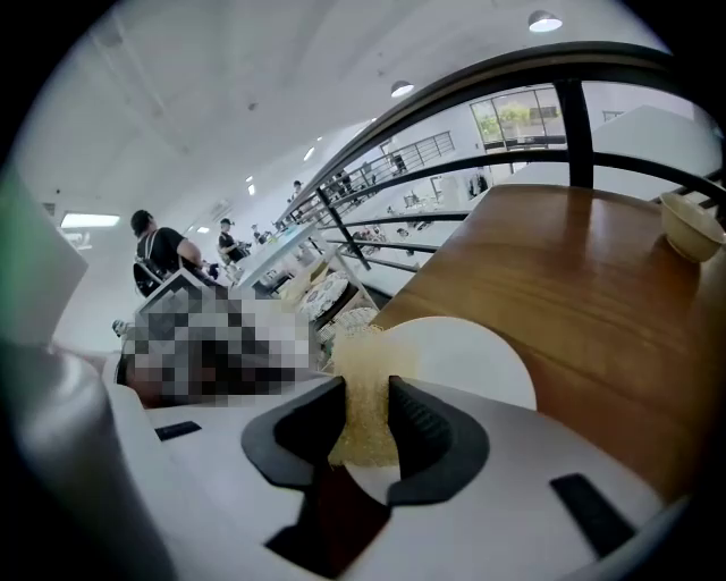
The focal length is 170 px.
<question>Which is the closer of the two, the yellow sponge at pixel x=365, y=393 or pixel x=371, y=205?</question>
<answer>the yellow sponge at pixel x=365, y=393</answer>
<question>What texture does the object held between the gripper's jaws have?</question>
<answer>Rough and porous</answer>
<question>Quick one: depth of pixel x=364, y=318? Report lengths in inches. No need to be exact.</question>
<answer>32 inches</answer>
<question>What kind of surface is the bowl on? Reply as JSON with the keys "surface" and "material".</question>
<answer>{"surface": "table", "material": "wood"}</answer>
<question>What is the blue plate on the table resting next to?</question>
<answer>The plate is white, not blue; it's by the gripper.</answer>
<question>how far is the yellow sponge at pixel x=365, y=393 from pixel x=364, y=318 in real life
Report lengths in inches. No need to be exact.</question>
<answer>28 inches</answer>
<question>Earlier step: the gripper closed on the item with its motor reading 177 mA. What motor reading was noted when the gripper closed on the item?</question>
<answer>The motor reading was 177 mA.</answer>
